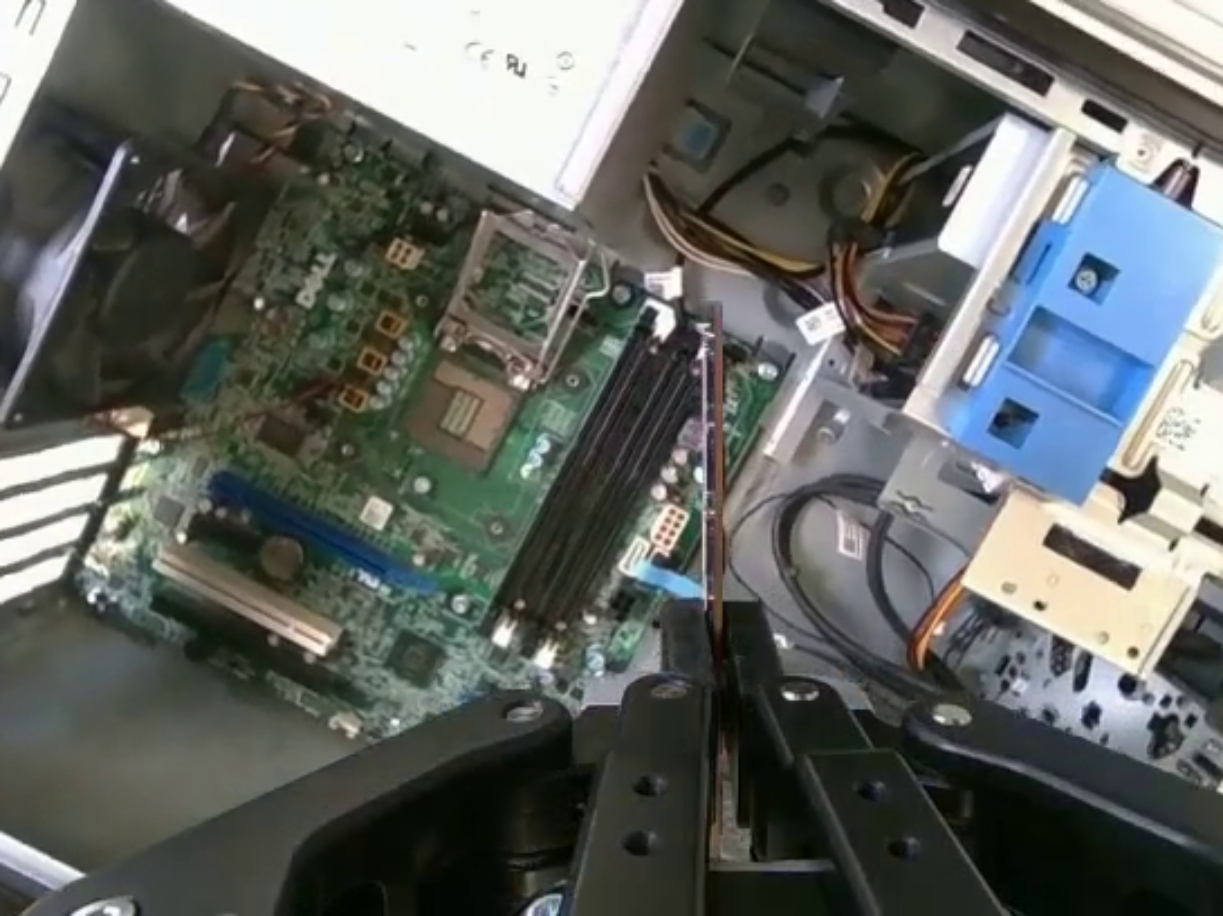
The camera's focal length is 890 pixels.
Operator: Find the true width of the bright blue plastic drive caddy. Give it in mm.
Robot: 46
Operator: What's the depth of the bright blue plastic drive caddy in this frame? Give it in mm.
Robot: 230
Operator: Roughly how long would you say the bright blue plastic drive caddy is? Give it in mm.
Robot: 81
